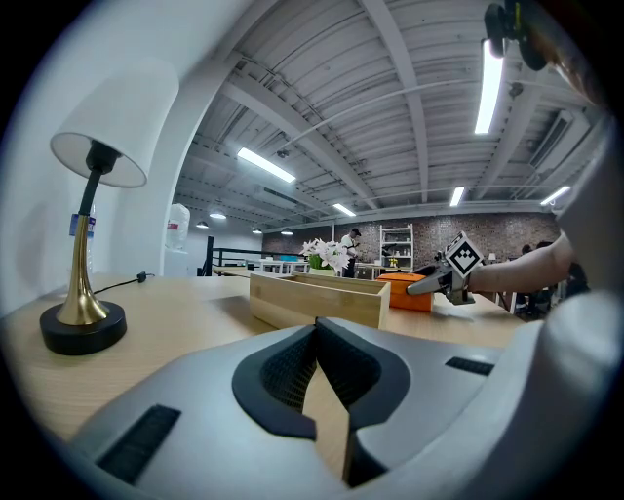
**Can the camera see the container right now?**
Yes

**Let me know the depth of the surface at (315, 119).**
I'd estimate 5.6 ft.

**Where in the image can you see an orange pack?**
(422, 302)

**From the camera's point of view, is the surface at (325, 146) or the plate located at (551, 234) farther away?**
I don't see any plate in this image.

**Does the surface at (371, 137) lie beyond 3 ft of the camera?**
Yes

